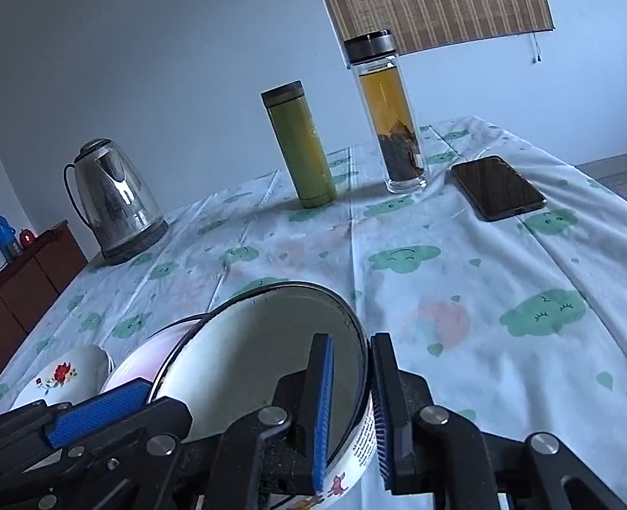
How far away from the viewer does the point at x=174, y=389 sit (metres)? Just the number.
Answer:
0.150
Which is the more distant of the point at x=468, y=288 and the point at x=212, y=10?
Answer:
point at x=212, y=10
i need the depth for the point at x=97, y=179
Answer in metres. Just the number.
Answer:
0.611
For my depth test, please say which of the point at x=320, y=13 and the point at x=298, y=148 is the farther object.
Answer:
point at x=320, y=13
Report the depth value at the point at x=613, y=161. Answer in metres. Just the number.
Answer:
1.595
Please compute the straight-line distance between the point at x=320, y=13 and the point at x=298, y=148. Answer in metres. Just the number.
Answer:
1.388
